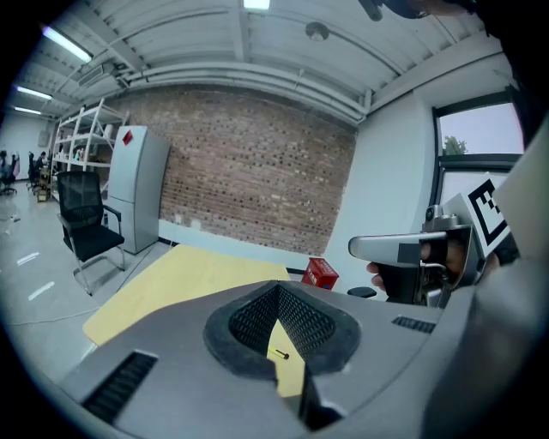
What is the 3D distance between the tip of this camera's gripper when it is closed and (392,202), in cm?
142.6

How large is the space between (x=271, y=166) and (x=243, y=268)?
1376 mm

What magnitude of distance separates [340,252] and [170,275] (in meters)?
1.778

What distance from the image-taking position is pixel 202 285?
0.385 meters

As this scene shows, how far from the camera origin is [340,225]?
173.8 centimetres

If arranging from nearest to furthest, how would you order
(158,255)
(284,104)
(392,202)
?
(392,202) → (158,255) → (284,104)

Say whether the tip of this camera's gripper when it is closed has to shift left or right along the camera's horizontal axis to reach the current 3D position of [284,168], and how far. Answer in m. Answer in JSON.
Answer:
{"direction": "right", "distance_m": 0.094}

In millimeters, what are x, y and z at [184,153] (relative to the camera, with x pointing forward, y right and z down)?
(1401, -1214, -870)

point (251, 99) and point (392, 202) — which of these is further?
point (251, 99)

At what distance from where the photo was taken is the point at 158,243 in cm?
151.1

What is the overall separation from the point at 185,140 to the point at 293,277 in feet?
8.107

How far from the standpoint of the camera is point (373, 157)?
129.8 cm

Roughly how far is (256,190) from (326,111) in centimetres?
154.4

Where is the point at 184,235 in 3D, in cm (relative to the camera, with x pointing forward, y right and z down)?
(162.6, -131.3, 24.3)

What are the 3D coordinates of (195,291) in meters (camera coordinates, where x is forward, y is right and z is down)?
(0.347, -0.263, 0.236)

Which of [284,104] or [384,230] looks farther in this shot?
[284,104]

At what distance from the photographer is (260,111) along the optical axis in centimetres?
141.6

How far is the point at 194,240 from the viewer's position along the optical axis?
5.447ft

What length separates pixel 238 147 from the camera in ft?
4.889

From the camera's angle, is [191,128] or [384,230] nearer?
[384,230]

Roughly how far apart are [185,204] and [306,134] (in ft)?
6.229

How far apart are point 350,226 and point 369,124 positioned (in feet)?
4.935

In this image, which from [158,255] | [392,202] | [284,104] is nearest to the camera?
[392,202]

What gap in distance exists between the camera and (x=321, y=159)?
1.655 metres

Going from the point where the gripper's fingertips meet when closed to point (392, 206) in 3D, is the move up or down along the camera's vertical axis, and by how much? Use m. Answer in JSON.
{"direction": "up", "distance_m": 0.171}

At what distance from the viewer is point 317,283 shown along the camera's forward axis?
44.46 inches

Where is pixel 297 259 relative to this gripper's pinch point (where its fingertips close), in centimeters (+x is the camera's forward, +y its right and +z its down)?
(181.2, 30.9, 57.5)
